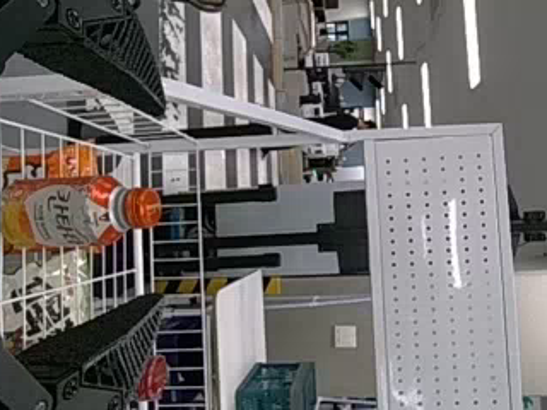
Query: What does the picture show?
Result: A sideways view from a gripper with black textured fingers near a bottle and other goods on a white wire rack, with a perforated white panel and a large indoor room beyond.
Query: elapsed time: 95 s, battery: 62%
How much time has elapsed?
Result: 95 seconds have elapsed.
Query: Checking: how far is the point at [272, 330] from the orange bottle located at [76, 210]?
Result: approx. 2024 millimeters
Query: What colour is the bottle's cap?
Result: Orange-red.
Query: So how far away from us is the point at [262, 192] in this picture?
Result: approx. 1060 millimeters
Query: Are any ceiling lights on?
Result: Yes, several are.
